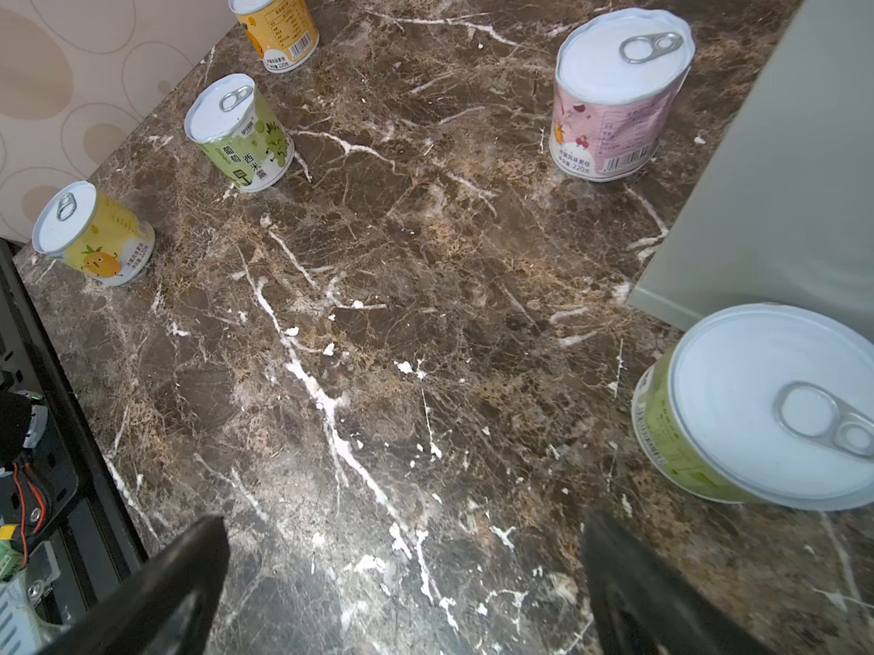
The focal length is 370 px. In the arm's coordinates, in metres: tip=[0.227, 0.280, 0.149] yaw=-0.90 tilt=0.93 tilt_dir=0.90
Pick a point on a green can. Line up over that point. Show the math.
Green can: at (775, 408)
Where the gripper would land: (468, 513)
Offset right in the image ≈ 0.131 m
Offset up in the image ≈ 0.036 m
Image right, in the arm's axes = (cos(yaw), sin(yaw)) = (cos(-0.90), sin(-0.90)) = (0.622, -0.783)
Image up, in the arm's axes = (-sin(yaw), cos(yaw)) = (0.783, 0.622)
Move = offset right × image right + offset up × image up = 0.131 × (0.622, -0.783) + 0.036 × (0.783, 0.622) = (0.110, -0.080) m
Goal = tip + move = (0.227, 0.280) + (0.110, -0.080) = (0.337, 0.200) m
Length of the move = √(0.110² + (-0.080)²) = 0.136 m
Lined up to begin with (within 0.02 m)? 0.136 ≥ 0.02, so no
